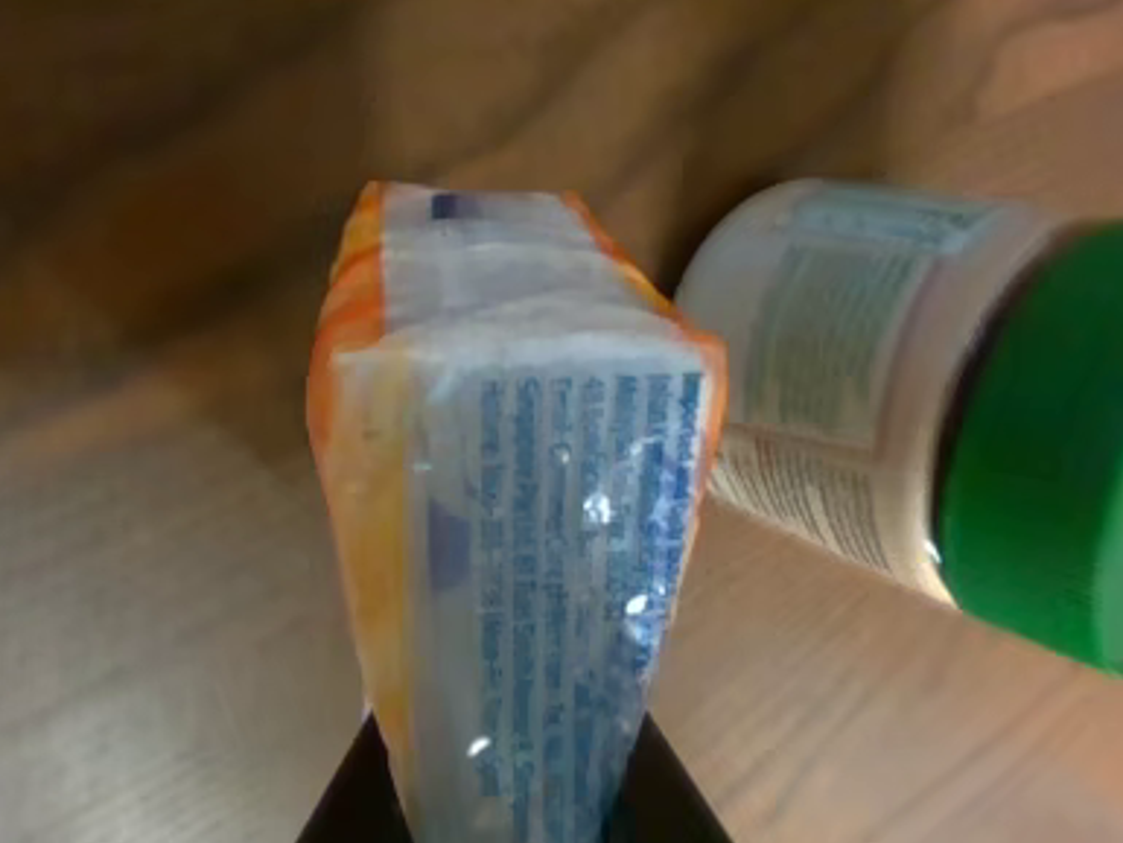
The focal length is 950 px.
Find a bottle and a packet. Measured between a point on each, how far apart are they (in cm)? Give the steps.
Bottle: at (1025, 374), depth ≈ 12.7 cm
Packet: at (511, 374), depth ≈ 5.8 cm
Gap in the image plane ≈ 7.2 cm
Depth gap = 12.7 - 5.8 = 6.9 cm
Distance = sqrt(gap in the image plane^2 + depth gap^2) = sqrt(7.2^2 + 6.9^2) = 10.0 cm
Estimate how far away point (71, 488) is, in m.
0.13
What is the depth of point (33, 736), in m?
0.14
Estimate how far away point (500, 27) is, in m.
0.14
